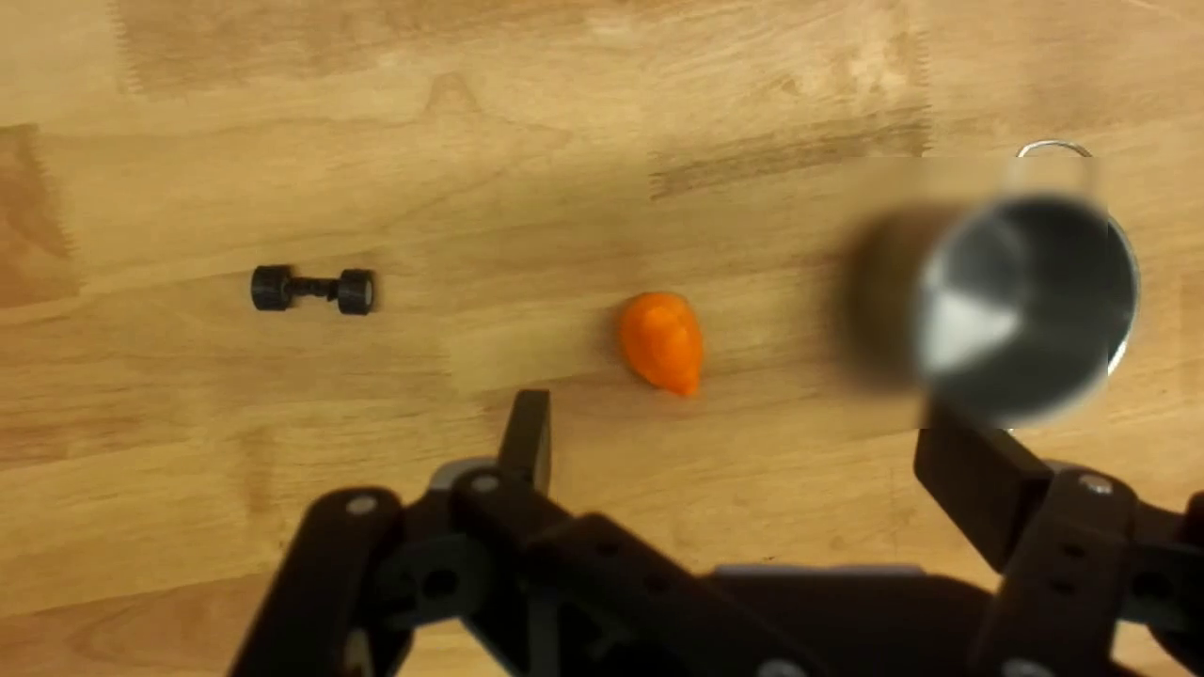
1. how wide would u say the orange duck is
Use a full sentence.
The orange duck is roughly 1.5 inches across.
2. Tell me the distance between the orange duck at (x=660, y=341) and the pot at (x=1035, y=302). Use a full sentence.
Going straight from the orange duck to the pot covers 7.3 inches.
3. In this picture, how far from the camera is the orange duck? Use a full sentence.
Measured from the camera, the orange duck is 11.9 inches away.
